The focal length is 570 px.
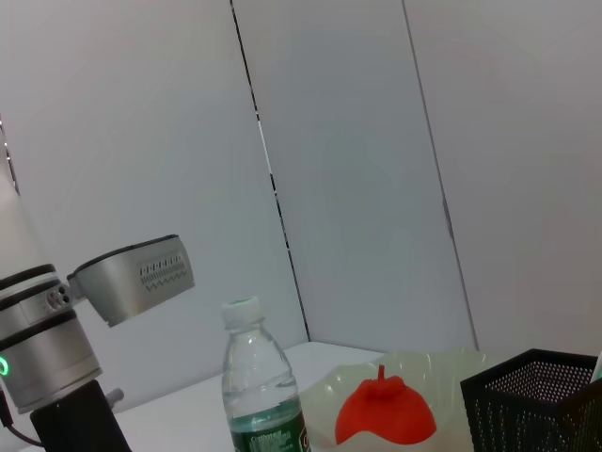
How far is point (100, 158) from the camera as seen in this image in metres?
0.88

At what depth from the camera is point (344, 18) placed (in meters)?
0.77

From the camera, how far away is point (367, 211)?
0.82m

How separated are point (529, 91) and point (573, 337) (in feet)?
0.82

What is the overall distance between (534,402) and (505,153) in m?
0.35

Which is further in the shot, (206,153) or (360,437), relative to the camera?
(206,153)

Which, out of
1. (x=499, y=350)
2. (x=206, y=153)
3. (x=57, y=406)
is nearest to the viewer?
(x=57, y=406)

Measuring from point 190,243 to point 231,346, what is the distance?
511 mm

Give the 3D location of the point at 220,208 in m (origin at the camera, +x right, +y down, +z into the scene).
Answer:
(-0.148, -0.032, 0.967)

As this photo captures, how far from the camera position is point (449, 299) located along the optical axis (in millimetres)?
717

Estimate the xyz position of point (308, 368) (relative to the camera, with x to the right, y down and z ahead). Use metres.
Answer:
(0.001, 0.213, 0.860)

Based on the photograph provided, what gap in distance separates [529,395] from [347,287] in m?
0.52

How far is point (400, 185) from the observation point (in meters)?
0.75

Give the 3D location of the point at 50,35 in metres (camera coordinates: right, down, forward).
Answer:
(-0.382, -0.286, 0.855)

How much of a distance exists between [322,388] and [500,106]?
0.35 m

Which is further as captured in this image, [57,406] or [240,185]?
[240,185]

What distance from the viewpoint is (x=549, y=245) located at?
22.98 inches

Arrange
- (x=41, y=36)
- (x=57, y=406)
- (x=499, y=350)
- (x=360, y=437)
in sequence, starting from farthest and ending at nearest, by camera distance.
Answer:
1. (x=41, y=36)
2. (x=499, y=350)
3. (x=360, y=437)
4. (x=57, y=406)

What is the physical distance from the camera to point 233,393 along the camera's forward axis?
1.447 ft

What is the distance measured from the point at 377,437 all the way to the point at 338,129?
0.50 meters

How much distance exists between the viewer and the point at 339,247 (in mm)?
893

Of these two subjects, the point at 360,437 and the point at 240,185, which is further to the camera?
the point at 240,185

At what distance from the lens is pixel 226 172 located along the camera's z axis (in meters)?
0.98
